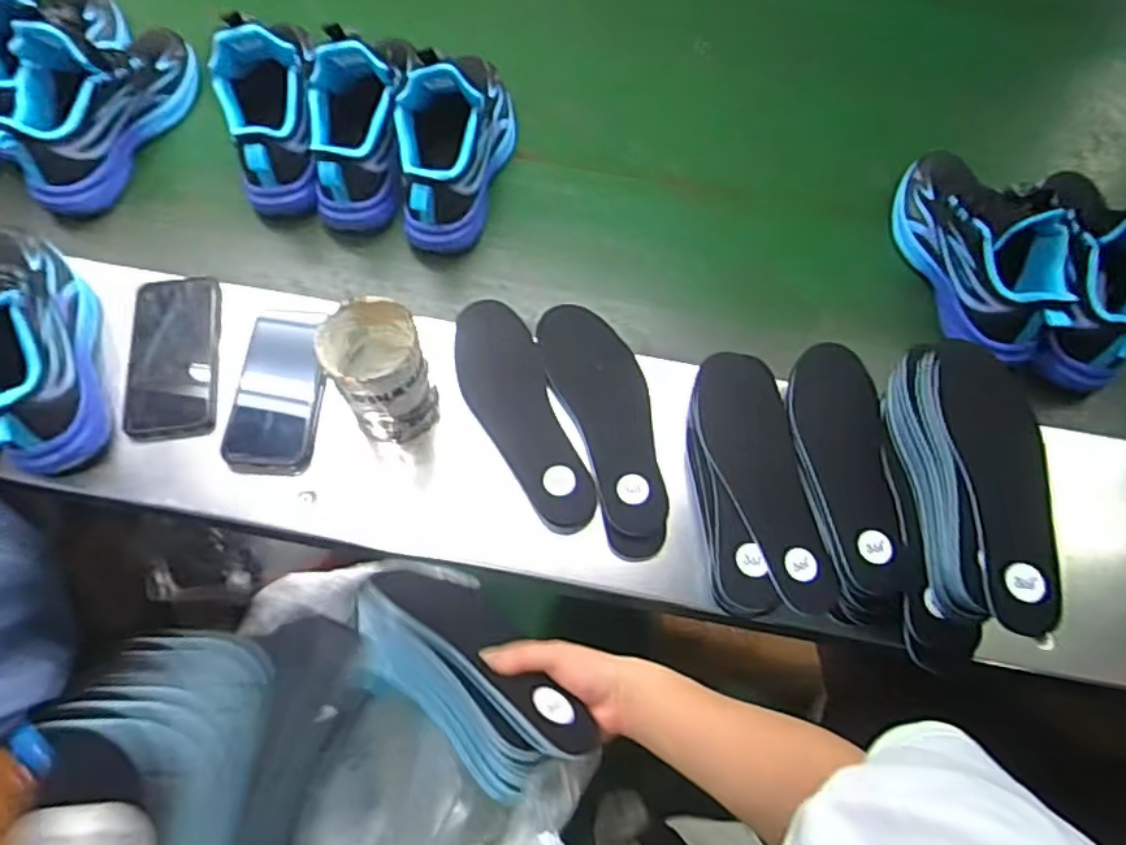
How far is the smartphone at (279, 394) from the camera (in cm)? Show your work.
Edges: (293, 312), (264, 474)
Real size across the line of sight ≈ 15.2 cm
Size in the image = √((293 - 264)² + (474 - 312)²) = 165 px
Focal length ≈ 730 px
Distance from the camera = focal length × real size / size in the image = 730 × 15.2 / 165 = 67.2 cm
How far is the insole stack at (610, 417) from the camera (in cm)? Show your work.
Edges: (559, 305), (654, 556)
Real size across the line of sight ≈ 25.3 cm
Size in the image = √((654 - 559)² + (556 - 305)²) = 268 px
Distance from the camera = focal length × real size / size in the image = 730 × 25.3 / 268 = 68.9 cm
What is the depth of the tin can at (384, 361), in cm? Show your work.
Edges: (353, 298), (402, 443)
Real size across the line of sight ≈ 13.6 cm
Size in the image = √((402 - 353)² + (443 - 298)²) = 153 px
Distance from the camera = focal length × real size / size in the image = 730 × 13.6 / 153 = 64.9 cm
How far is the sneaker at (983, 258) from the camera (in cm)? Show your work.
Edges: (891, 205), (1076, 301)
Real size across the line of sight ≈ 20.6 cm
Size in the image = √((1076 - 891)² + (301 - 205)²) = 208 px
Distance from the camera = focal length × real size / size in the image = 730 × 20.6 / 208 = 72.3 cm
